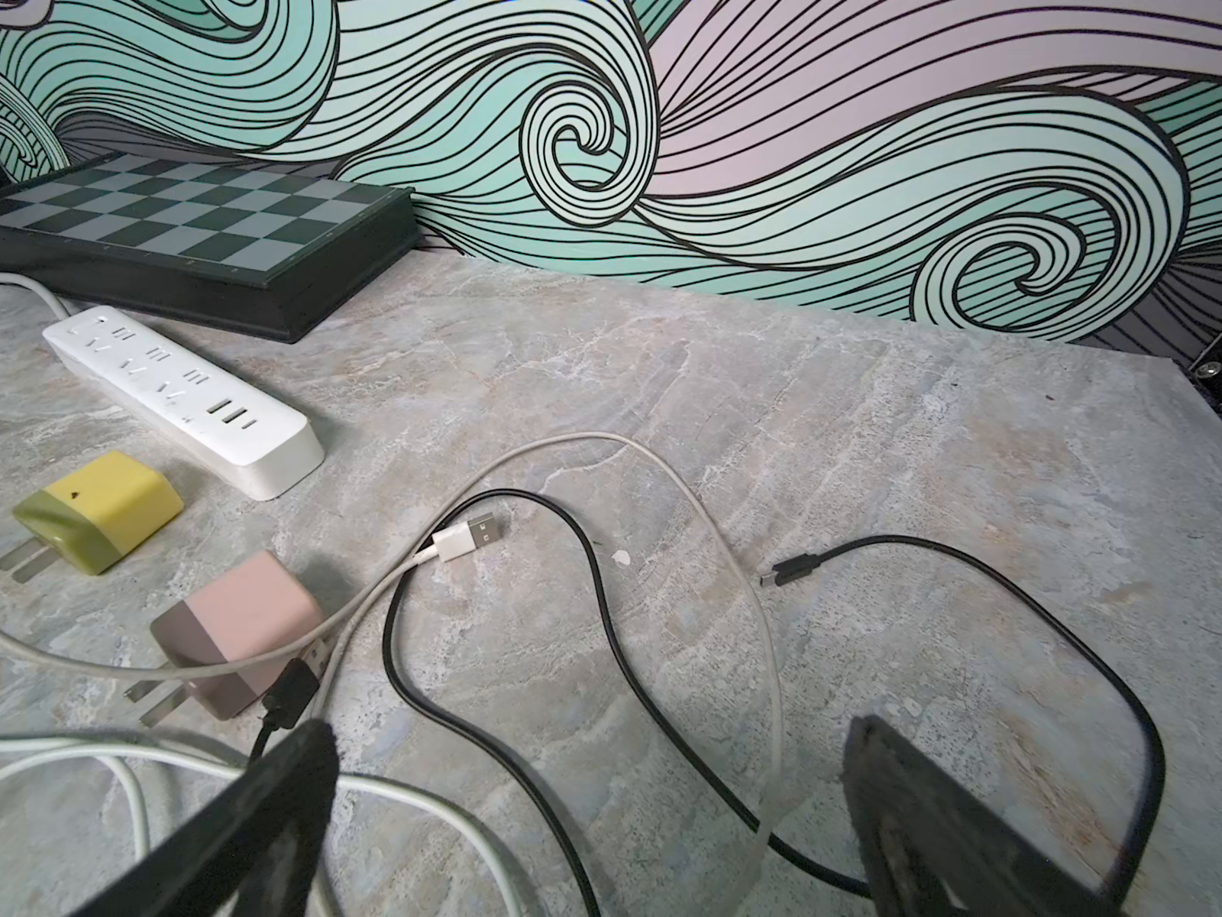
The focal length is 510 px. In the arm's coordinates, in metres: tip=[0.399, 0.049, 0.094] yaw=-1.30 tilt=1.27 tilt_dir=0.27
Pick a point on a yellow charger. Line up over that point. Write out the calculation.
Yellow charger: at (98, 508)
Where the gripper would land: (585, 861)
Gap right in the picture ≈ -0.219 m
Gap up in the picture ≈ 0.116 m
Picture right, in the arm's axes = (cos(yaw), sin(yaw)) = (cos(-1.30), sin(-1.30)) = (0.267, -0.964)
Picture up, in the arm's axes = (-sin(yaw), cos(yaw)) = (0.964, 0.267)
Move = gap right × picture right + gap up × picture up = -0.219 × (0.267, -0.964) + 0.116 × (0.964, 0.267) = (0.053, 0.242) m
New position = tip + move = (0.399, 0.049) + (0.053, 0.242) = (0.452, 0.291) m
Length of the move = √(0.053² + 0.242²) = 0.248 m
Lined up already (within 0.02 m)? 0.248 ≥ 0.02, so no
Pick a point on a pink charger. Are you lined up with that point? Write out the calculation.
Pink charger: at (240, 627)
Where the gripper would land: (585, 861)
Gap right in the picture ≈ -0.127 m
Gap up in the picture ≈ 0.061 m
Picture right, in the arm's axes = (cos(yaw), sin(yaw)) = (cos(-1.30), sin(-1.30)) = (0.267, -0.964)
Picture up, in the arm's axes = (-sin(yaw), cos(yaw)) = (0.964, 0.267)
Move = gap right × picture right + gap up × picture up = -0.127 × (0.267, -0.964) + 0.061 × (0.964, 0.267) = (0.025, 0.139) m
New position = tip + move = (0.399, 0.049) + (0.025, 0.139) = (0.424, 0.188) m
Length of the move = √(0.025² + 0.139²) = 0.141 m
Lined up (within 0.02 m)? 0.141 ≥ 0.02, so no
